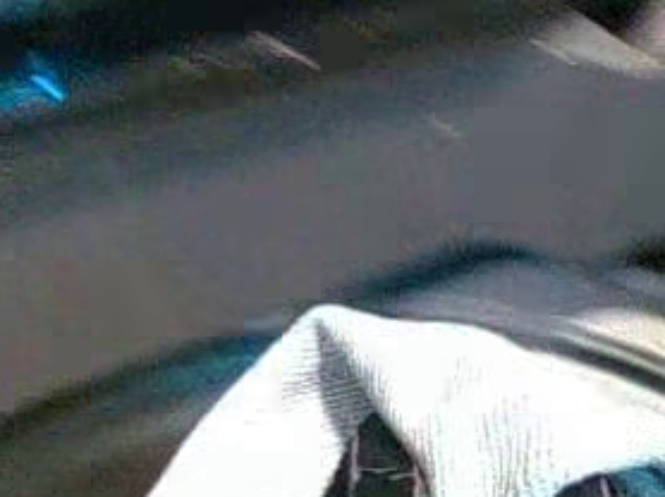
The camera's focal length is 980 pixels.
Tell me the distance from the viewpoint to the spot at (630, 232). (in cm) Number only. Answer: 30.7
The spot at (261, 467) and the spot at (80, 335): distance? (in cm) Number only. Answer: 13.3
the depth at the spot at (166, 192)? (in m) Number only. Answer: 0.217
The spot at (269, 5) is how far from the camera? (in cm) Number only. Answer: 21.4
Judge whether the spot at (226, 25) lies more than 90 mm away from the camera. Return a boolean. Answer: true
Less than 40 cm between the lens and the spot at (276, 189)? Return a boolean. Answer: true
